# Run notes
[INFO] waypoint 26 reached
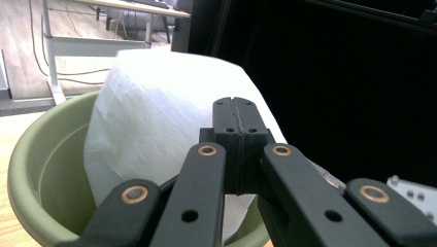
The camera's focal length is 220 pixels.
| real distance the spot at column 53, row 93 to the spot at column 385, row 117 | 205.0cm |
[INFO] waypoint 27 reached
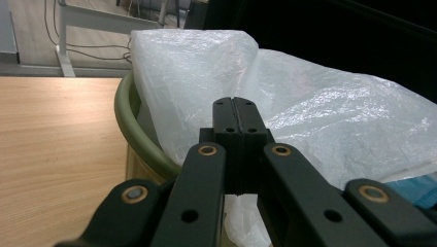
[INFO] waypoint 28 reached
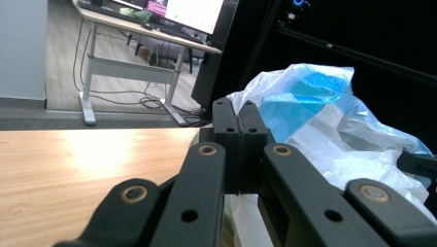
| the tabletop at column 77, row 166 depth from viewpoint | 39.5cm |
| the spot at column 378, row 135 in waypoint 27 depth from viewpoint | 16.0cm |
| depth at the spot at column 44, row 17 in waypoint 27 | 210.0cm |
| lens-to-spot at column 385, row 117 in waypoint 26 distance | 100.1cm |
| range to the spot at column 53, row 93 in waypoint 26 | 159.9cm |
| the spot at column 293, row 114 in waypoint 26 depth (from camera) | 136.4cm |
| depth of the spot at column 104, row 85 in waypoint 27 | 52.0cm |
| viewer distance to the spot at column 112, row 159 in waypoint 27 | 35.9cm |
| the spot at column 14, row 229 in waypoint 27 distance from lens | 24.1cm |
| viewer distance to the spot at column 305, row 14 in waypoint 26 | 118.1cm |
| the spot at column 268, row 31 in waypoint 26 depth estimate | 139.6cm |
